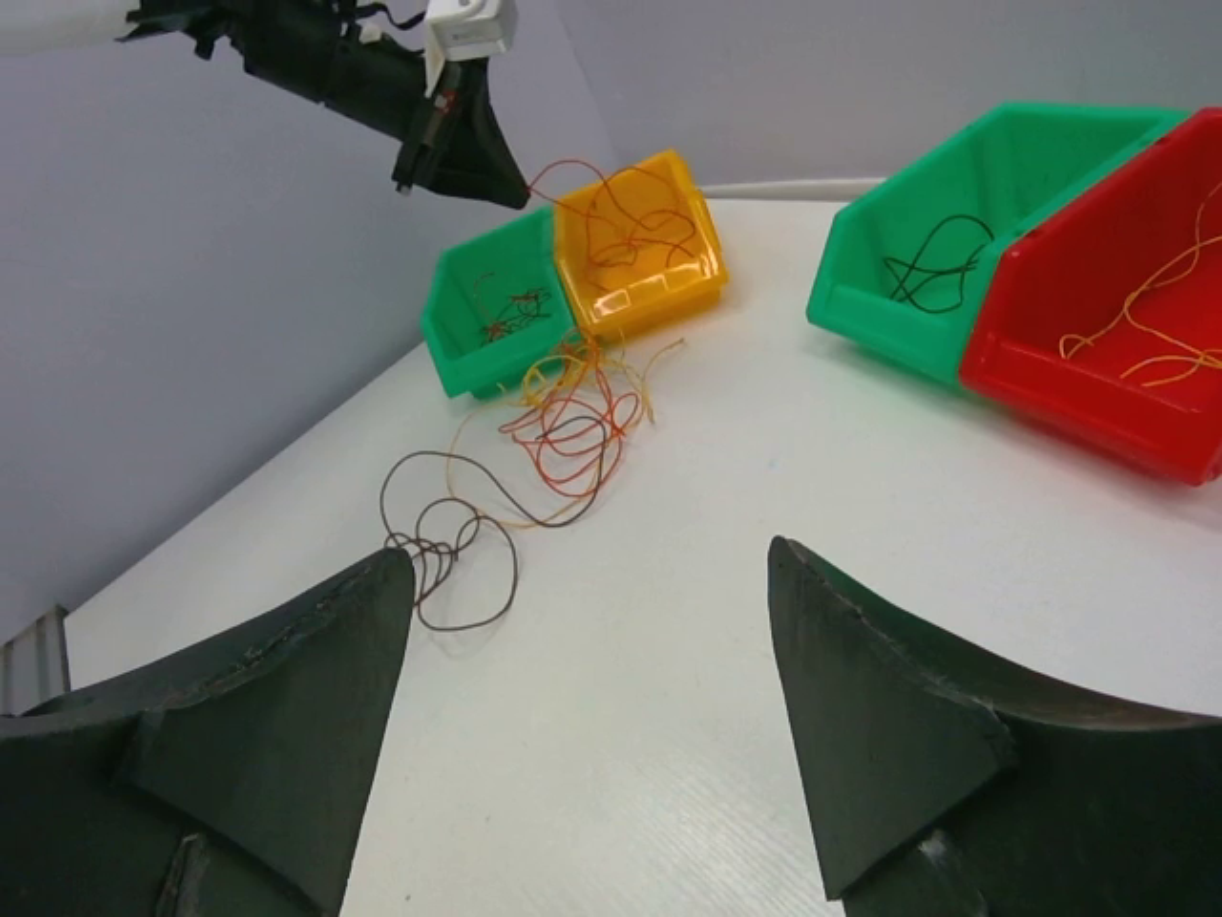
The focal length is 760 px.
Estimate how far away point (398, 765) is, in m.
0.38
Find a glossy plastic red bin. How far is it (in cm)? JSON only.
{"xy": [1062, 281], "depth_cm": 37.2}
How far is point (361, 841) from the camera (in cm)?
35.5
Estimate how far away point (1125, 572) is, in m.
0.30
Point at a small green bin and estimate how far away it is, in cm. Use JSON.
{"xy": [1028, 157], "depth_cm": 47.3}
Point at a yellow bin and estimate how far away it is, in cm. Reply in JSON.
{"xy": [638, 249], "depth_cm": 71.6}
